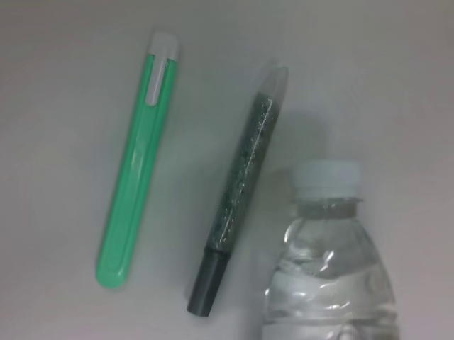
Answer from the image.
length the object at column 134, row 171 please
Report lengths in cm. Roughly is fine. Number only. 13
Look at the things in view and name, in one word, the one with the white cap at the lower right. Bottle
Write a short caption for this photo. Everyday items rest on a plain pale surface.
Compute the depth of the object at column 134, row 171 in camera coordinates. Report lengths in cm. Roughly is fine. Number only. 22
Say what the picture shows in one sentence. A slim green item with a pale end, a dark pen-like item and part of a clear container lie on a light surface.
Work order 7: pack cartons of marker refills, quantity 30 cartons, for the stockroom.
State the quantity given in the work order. The work order gives a quantity of 30 cartons.
